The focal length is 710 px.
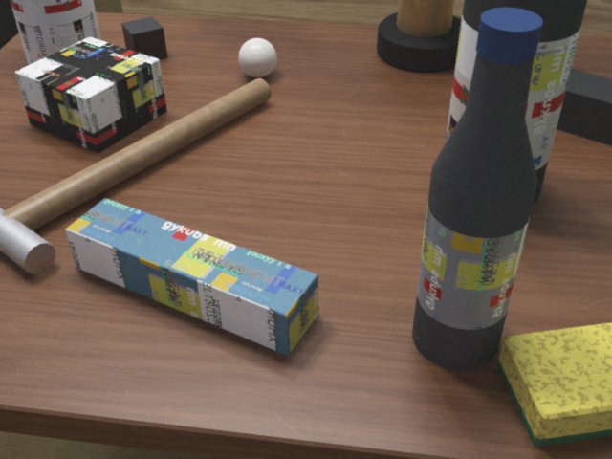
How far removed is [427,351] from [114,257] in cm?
23.5

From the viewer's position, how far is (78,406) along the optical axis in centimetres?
45.3

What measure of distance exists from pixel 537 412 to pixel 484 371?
2.38 inches

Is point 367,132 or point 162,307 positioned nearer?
point 162,307

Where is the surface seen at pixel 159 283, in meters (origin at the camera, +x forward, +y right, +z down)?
(0.510, -0.106, 0.039)

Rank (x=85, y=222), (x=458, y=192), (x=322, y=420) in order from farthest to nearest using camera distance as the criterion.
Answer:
(x=85, y=222), (x=322, y=420), (x=458, y=192)

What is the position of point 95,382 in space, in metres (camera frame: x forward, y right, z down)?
(0.468, -0.139, 0.102)

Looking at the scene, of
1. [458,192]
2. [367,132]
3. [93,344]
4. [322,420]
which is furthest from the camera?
[367,132]

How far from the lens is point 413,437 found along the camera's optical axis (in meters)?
0.432

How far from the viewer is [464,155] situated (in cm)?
38.3

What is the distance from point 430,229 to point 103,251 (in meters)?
0.246

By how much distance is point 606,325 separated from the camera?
0.462m

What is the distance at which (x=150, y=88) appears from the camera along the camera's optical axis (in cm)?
71.2

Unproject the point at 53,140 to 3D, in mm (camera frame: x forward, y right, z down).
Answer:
(705, -252, -89)

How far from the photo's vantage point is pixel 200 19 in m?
0.934

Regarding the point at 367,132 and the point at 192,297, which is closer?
the point at 192,297

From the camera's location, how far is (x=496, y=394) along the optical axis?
1.498ft

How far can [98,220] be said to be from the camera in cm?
53.8

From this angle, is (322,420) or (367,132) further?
(367,132)

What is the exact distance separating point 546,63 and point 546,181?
5.95 inches

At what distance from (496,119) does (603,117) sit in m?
0.359

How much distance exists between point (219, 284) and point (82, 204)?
205mm

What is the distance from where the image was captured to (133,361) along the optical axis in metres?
0.481
